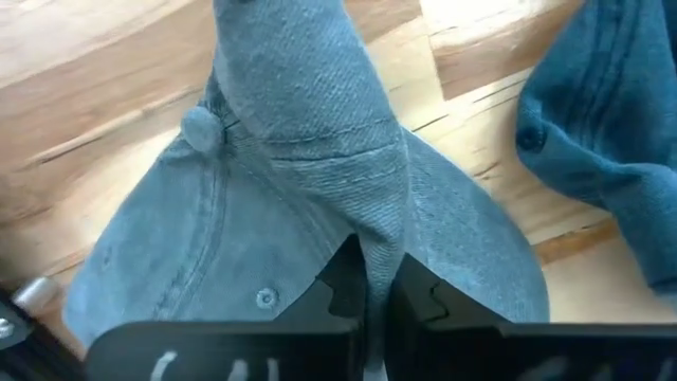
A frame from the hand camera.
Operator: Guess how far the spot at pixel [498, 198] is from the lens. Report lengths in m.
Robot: 0.173m
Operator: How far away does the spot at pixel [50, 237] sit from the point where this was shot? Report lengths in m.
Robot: 0.154m
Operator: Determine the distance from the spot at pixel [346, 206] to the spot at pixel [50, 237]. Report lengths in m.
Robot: 0.146m
